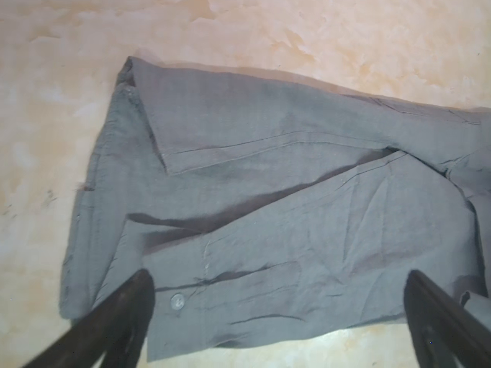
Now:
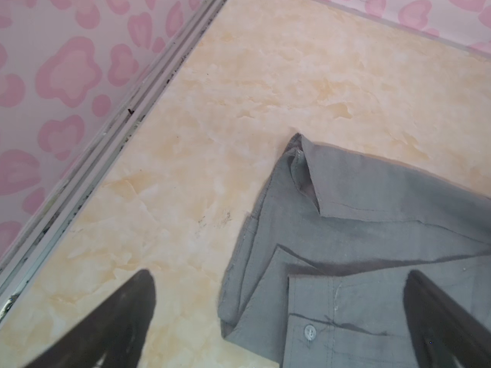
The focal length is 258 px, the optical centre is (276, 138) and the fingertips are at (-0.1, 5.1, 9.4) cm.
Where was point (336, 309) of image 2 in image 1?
[207, 267]
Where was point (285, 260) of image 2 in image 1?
[140, 230]
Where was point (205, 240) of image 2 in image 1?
[22, 235]
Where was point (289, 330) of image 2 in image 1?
[154, 308]
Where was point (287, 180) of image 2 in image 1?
[131, 127]
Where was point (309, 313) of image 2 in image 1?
[174, 282]
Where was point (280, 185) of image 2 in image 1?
[122, 136]
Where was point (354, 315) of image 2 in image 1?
[230, 263]
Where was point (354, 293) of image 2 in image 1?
[227, 244]
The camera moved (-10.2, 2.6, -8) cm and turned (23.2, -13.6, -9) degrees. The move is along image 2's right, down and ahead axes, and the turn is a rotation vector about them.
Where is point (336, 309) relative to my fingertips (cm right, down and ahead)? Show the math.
In image 1: (207, 267)
Lens distortion: small
Without the rotation = (207, 267) rotated by (-23.2, 13.6, 9) degrees = (223, 415)
Shift in x = 223 - 336 = -113 px
Pixels from centre = 223 - 276 = -53 px
Depth = (focal length * move right - pixels from centre * move ahead) / shift = (258 * (-10.2) - (-53) * (-8)) / (-113) = (-2631.6 - 424) / (-113) = -3055.6 / (-113) = 27.0 cm
Right of the camera ~ 6.3 cm
Down from the camera ~ 16.8 cm
Offset = (right, down, depth) - fingertips = (6.3, 16.8, 27.0) - (-0.1, 5.1, 9.4) = (6.4, 11.7, 17.6) cm
Between the fingers? no
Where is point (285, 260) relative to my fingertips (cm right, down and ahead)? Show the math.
In image 1: (140, 230)
Lens distortion: small
Without the rotation = (140, 230) rotated by (-23.2, 13.6, 9) degrees = (167, 332)
Shift in x = 167 - 285 = -118 px
Pixels from centre = 167 - 276 = -109 px
Depth = (focal length * move right - pixels from centre * move ahead) / shift = (258 * (-10.2) - (-109) * (-8)) / (-118) = (-2631.6 - 872) / (-118) = -3503.6 / (-118) = 29.7 cm
Right of the camera ~ 1.0 cm
Down from the camera ~ 13.1 cm
Offset = (right, down, depth) - fingertips = (1.0, 13.1, 29.7) - (-0.1, 5.1, 9.4) = (1.1, 8.0, 20.3) cm
Between the fingers? no
